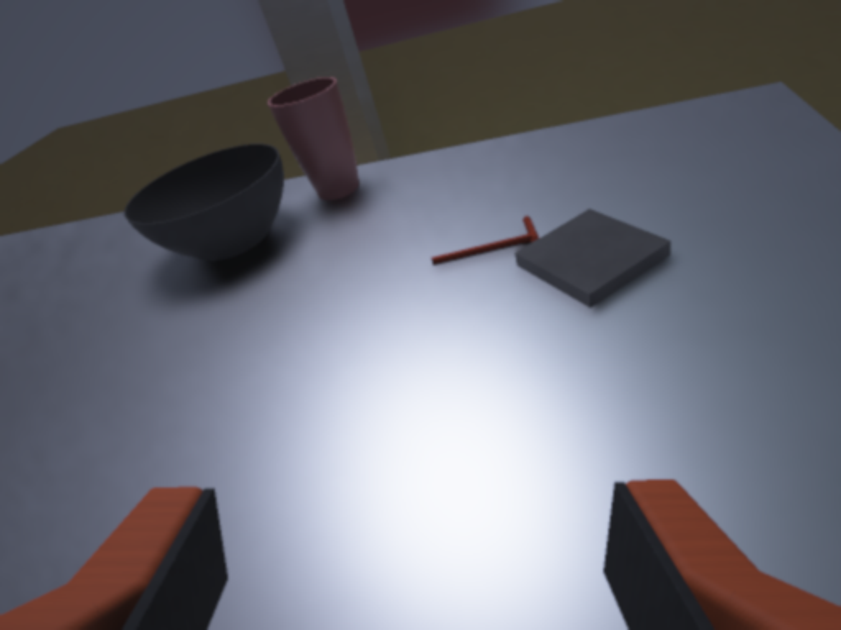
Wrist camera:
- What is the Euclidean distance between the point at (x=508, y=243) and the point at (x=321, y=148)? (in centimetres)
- ~18.8cm
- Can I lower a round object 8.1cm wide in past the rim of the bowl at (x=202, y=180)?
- yep
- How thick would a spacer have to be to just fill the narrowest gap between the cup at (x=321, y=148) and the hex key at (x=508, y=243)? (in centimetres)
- ~15.1cm
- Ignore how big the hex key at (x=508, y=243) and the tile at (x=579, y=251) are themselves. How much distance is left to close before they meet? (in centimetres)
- ~0.9cm
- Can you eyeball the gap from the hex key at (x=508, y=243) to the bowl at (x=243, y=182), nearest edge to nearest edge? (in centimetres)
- ~14.4cm
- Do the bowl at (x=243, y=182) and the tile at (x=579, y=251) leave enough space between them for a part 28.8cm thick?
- nope
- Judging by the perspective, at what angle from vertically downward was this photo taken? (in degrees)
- ~52 deg
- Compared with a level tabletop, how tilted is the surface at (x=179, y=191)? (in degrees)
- ~69 deg
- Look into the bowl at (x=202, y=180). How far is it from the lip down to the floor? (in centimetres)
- ~5.3cm
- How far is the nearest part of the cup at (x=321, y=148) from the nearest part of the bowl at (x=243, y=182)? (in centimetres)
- ~1.0cm
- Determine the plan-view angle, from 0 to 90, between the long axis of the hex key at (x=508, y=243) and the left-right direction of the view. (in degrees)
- ~3 deg
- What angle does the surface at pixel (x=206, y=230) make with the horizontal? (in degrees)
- ~71 deg
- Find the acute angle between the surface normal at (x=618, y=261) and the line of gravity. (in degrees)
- ~1 deg
